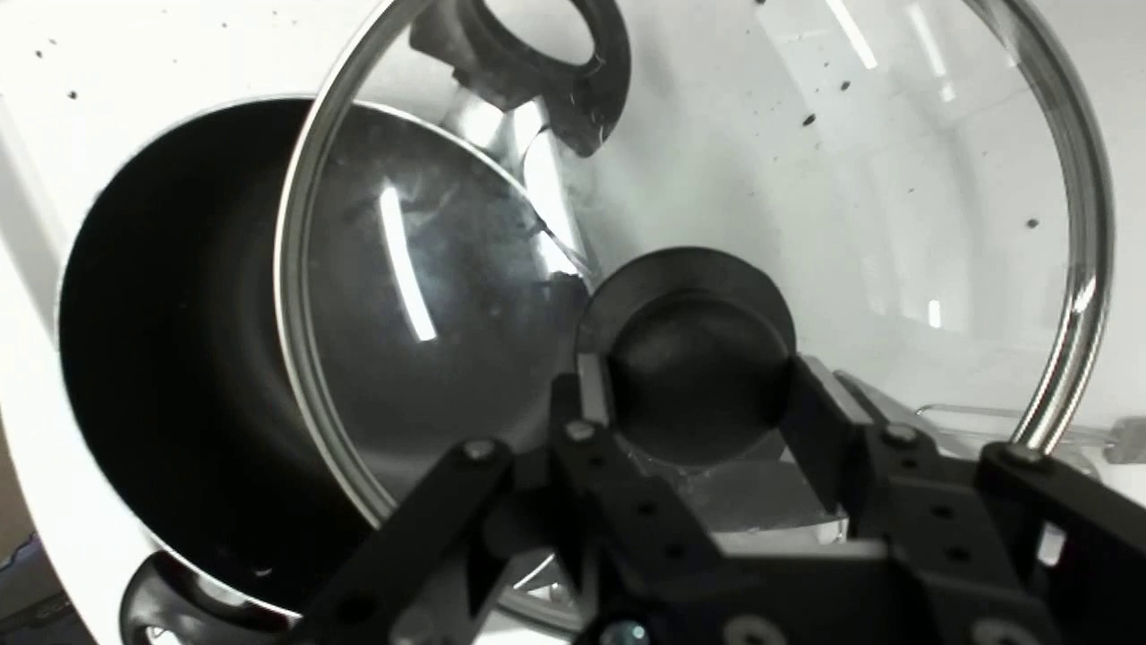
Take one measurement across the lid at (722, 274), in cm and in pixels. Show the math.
Actual size: about 25.1 cm
Endpoints: (277, 274), (1109, 274)
Size in the image = 1109 - 277 = 832 px
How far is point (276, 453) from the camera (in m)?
0.389
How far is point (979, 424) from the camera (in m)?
0.358
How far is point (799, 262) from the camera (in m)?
0.348
